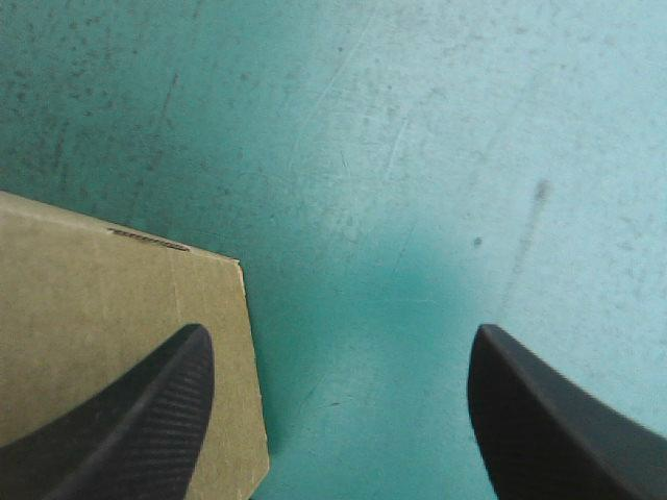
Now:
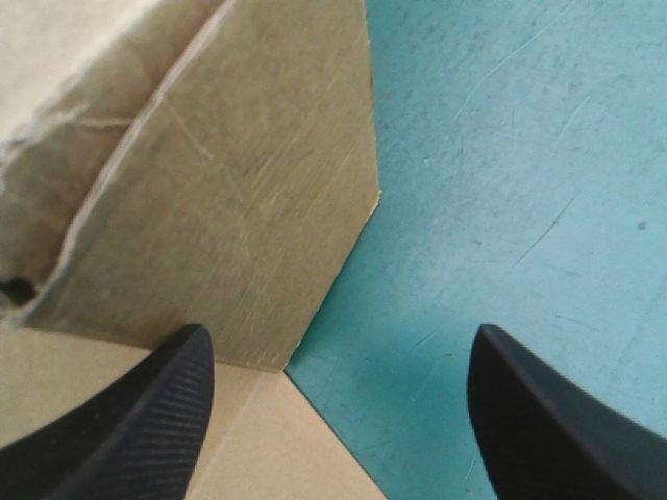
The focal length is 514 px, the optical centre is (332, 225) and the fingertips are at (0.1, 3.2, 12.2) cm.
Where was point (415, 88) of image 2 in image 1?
[244, 144]
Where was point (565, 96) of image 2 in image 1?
[386, 123]
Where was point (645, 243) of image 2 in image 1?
[484, 257]
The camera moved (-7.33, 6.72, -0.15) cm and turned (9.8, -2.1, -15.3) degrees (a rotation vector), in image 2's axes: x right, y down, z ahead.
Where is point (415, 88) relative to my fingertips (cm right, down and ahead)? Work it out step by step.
In image 1: (244, 144)
Lens distortion: small
Corrected for the turn = (244, 144) rotated by (-9.8, 2.1, 15.3) degrees = (277, 214)
Disparity in x = 277 − 415 = -138 px
Pixels from centre = 277 − 332 = -55 px
Depth = (focal length × move right − pixels from centre × move ahead) ÷ disparity = (514 × (-7.33) − (-55) × (-0.15)) ÷ (-138) = (-3767.62 − 8.25) ÷ (-138) = -3775.87 ÷ (-138) = 27.4 cm
Right of the camera = (x − centre x) × depth ÷ focal length = (415 − 332) × 27.4 ÷ 514 = 4.4 cm
Down from the camera = (y − centre y) × depth ÷ focal length = (88 − 225) × 27.4 ÷ 514 = -7.3 cm
Offset = (right, down, depth) − fingertips = (4.4, -7.3, 27.4) − (0.1, 3.2, 12.2) = (4.3, -10.5, 15.2) cm
Between the fingers? no
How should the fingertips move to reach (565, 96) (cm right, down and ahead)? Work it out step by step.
In image 1: (386, 123)
Lens distortion: small
Corrected for the turn = (386, 123) rotated by (-9.8, 2.1, 15.3) degrees = (417, 231)
Disparity in x = 417 − 565 = -148 px
Pixels from centre = 417 − 332 = 85 px
Depth = (focal length × move right − pixels from centre × move ahead) ÷ disparity = (514 × (-7.33) − 85 × (-0.15)) ÷ (-148) = (-3767.62 − (-12.75)) ÷ (-148) = -3754.87 ÷ (-148) = 25.4 cm
Right of the camera = (x − centre x) × depth ÷ focal length = (565 − 332) × 25.4 ÷ 514 = 11.5 cm
Down from the camera = (y − centre y) × depth ÷ focal length = (96 − 225) × 25.4 ÷ 514 = -6.4 cm
Offset = (right, down, depth) − fingertips = (11.5, -6.4, 25.4) − (0.1, 3.2, 12.2) = (11.4, -9.6, 13.2) cm
Between the fingers? no
